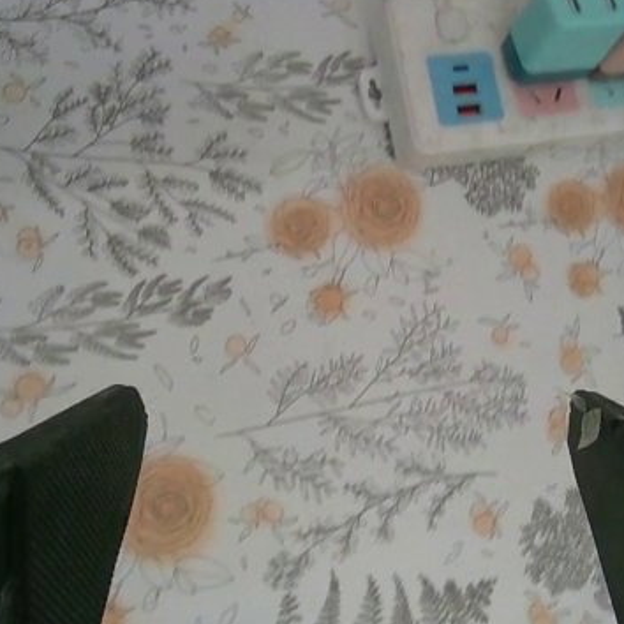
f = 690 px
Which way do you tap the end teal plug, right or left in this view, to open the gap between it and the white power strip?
right
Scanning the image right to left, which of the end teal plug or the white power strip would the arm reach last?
the white power strip
